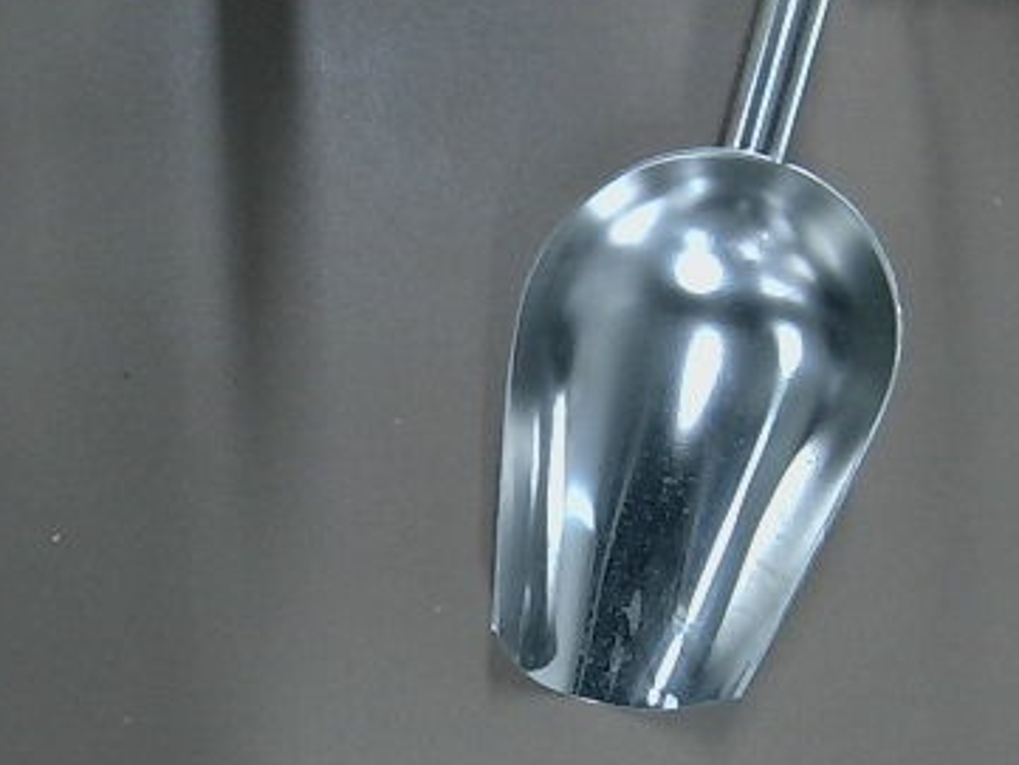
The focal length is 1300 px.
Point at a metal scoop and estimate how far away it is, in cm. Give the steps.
Pixel: (701, 433)
Endpoints: (541, 255), (898, 315)
Size in pixels = √((898 - 541)² + (315 - 255)²) = 362 px
True size ≈ 9.7 cm
Depth = focal length · true size / size in pixels = 1300 · 9.7 / 362 = 34.8 cm
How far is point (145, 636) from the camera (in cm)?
36.9
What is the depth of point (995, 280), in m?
0.377
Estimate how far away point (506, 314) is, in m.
0.375
